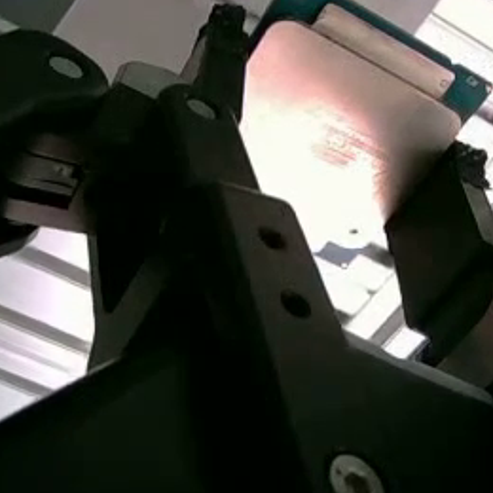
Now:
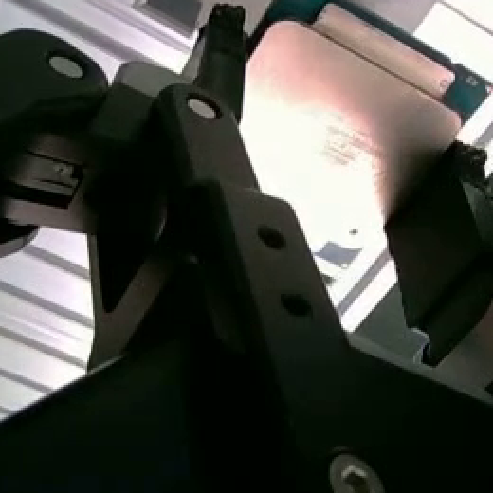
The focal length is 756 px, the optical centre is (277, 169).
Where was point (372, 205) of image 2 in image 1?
moved
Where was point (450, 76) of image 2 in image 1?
moved
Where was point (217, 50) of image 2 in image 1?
on the gripper
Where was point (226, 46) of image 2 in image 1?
on the gripper
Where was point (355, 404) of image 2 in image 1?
on the gripper
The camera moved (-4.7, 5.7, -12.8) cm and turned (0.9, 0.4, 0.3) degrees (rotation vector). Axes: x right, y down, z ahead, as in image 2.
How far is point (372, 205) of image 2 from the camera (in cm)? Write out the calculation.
Match in image 1: it moved, so can't triangulate
Depth ≈ 15.2 cm
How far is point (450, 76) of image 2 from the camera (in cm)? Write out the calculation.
Match in image 1: it moved, so can't triangulate
Depth ≈ 13.9 cm
